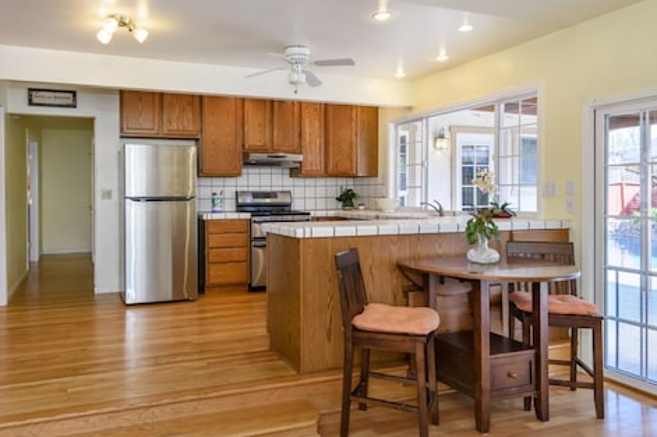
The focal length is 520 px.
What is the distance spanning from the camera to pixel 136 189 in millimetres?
4751

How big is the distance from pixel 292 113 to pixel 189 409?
3912 millimetres

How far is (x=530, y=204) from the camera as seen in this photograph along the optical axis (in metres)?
4.18

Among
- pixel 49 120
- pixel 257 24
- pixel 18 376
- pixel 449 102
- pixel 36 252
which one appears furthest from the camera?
pixel 36 252

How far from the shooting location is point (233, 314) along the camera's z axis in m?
4.39

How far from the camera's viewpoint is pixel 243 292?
5.39 metres

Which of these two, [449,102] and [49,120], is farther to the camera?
[49,120]

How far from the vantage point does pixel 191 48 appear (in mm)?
3993

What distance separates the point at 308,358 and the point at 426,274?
2.73 feet

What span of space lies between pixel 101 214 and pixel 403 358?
3520 mm

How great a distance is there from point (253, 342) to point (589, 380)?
7.18 feet

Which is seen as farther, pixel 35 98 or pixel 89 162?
pixel 89 162

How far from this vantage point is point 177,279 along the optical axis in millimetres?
4947

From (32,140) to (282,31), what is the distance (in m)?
6.00

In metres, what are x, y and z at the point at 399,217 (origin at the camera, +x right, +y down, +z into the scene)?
(0.69, -0.02, 5.10)

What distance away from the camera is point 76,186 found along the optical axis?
8.70 metres

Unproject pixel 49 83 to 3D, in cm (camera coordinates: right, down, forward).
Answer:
(-221, -107, 400)

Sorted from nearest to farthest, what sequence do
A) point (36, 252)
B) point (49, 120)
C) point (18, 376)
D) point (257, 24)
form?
point (18, 376) → point (257, 24) → point (49, 120) → point (36, 252)

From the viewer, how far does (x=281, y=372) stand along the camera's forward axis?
3016 millimetres

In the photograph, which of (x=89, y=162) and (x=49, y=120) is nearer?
(x=49, y=120)

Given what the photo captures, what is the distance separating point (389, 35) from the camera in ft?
12.4

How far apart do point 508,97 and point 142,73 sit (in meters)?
3.00

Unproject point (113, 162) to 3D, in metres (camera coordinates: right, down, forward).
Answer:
(-2.20, -0.57, 5.22)
